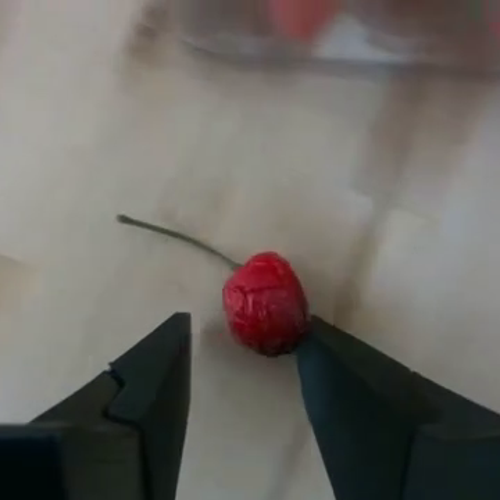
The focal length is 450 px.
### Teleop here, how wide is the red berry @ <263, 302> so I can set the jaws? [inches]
0.7 inches

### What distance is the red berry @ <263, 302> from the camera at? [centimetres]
9.3 centimetres

